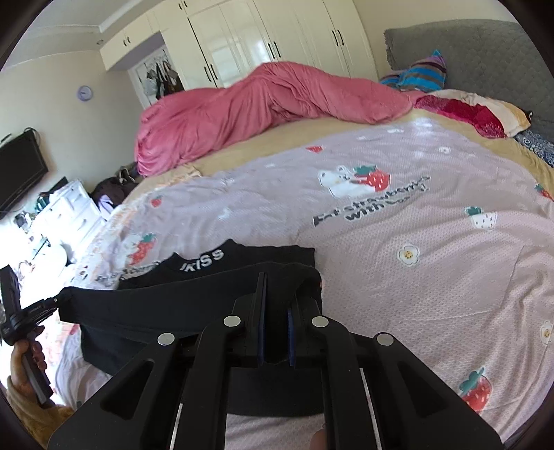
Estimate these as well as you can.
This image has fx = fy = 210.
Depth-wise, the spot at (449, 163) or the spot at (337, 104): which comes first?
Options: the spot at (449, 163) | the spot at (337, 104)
the spot at (449, 163)
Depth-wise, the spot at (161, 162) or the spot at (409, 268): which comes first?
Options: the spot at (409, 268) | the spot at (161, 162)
the spot at (409, 268)
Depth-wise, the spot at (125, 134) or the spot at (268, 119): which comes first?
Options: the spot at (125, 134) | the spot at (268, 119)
the spot at (268, 119)
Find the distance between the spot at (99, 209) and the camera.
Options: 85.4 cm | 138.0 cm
138.0 cm
